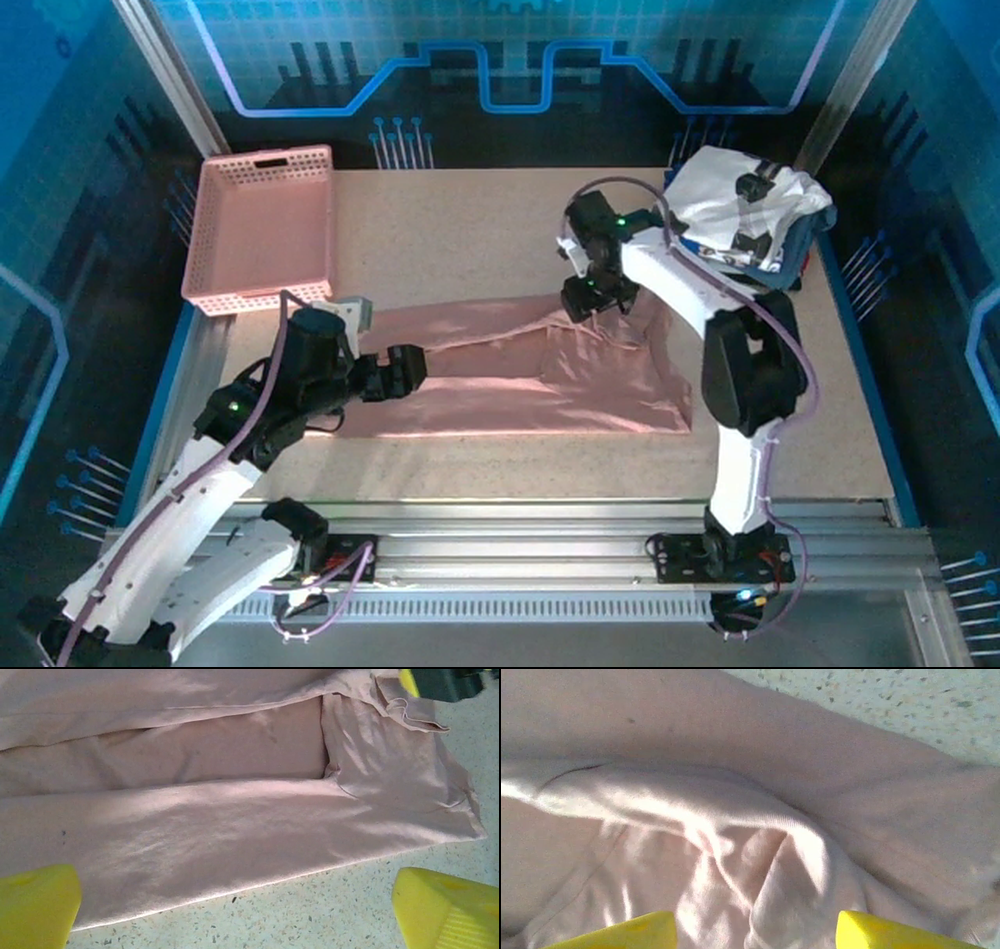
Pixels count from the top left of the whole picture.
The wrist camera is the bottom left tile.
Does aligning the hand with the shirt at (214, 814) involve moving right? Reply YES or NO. NO
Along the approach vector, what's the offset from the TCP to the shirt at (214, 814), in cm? approx. 18.1 cm
